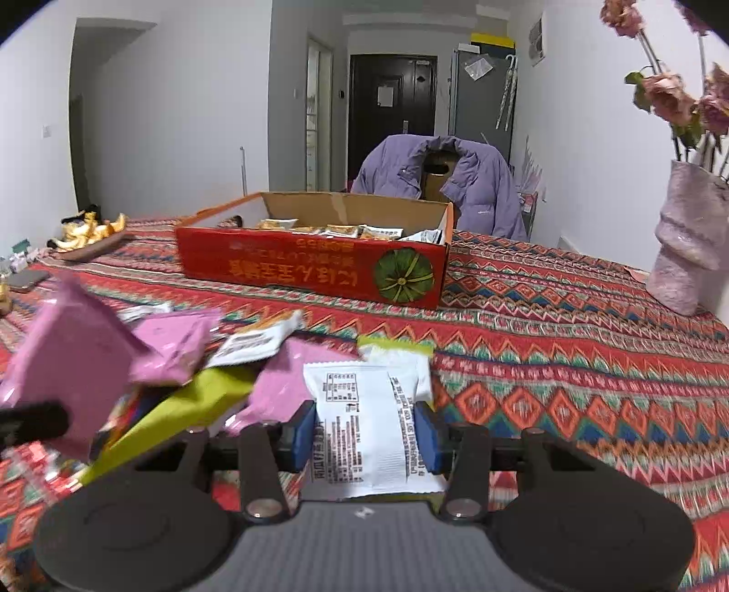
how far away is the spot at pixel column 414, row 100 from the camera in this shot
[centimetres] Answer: 372.7
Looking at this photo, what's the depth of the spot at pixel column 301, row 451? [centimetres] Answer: 10.1
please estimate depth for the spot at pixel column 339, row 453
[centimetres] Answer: 12.1
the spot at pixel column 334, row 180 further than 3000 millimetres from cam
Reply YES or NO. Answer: YES
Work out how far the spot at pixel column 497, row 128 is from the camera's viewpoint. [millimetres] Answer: 2337
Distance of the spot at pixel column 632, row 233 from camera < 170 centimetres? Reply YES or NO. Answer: YES
